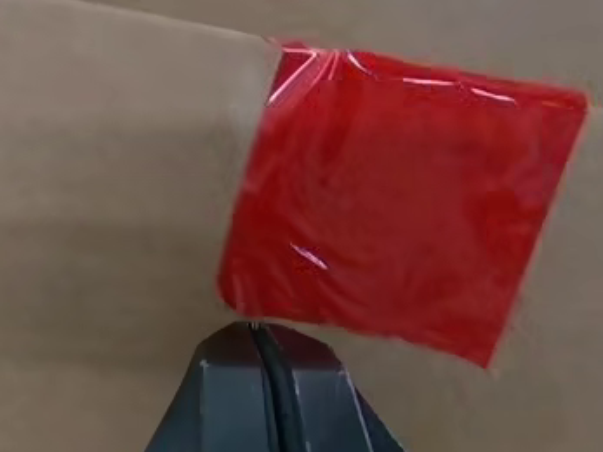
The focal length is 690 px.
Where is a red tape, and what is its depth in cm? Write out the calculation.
Position in the image: (400, 216)
Endpoints: (246, 167), (540, 231)
Span in pixels = √((540 − 246)² + (231 − 167)²) = 301 px
Real span ≈ 4.1 cm
Depth = focal length × real span / span in pixels = 690 × 4.1 / 301 = 9.4 cm
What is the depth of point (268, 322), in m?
0.101
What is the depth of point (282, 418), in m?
0.070
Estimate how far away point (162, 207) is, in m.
0.094
